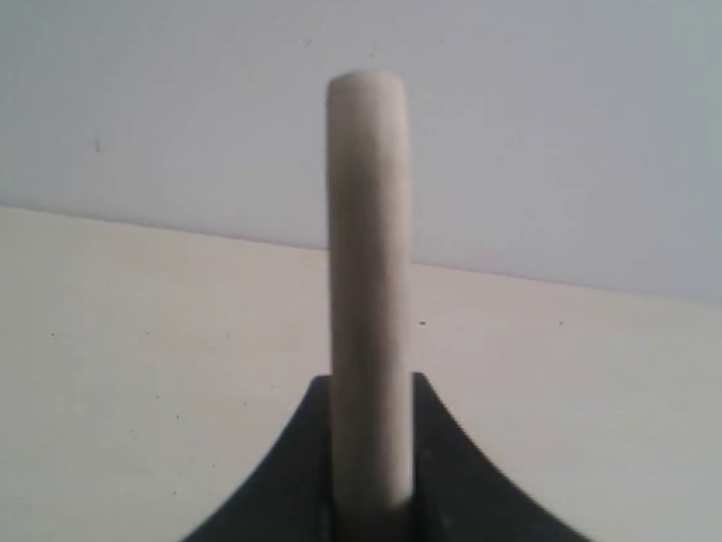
**Question:** Is the cream handle at pixel (x=368, y=219) less than 20cm from the camera? Reply YES or NO.
**Answer:** YES

**Question:** quick q: the spot at pixel (x=128, y=18) farther from cam than the spot at pixel (x=348, y=477)? Reply YES or NO.
**Answer:** YES

**Question:** the depth at the spot at pixel (x=403, y=13)?
**Answer:** approximately 32.1cm

**Question:** How far off is the spot at pixel (x=172, y=251) from whoever took this picture?
**Answer:** approximately 34.6cm

**Question:** Compared with the spot at pixel (x=113, y=147), is the spot at pixel (x=686, y=154) farther from the camera? Reply YES or NO.
**Answer:** YES

**Question:** What depth does the camera see the spot at pixel (x=201, y=282) at?
**Answer:** approximately 33.4cm

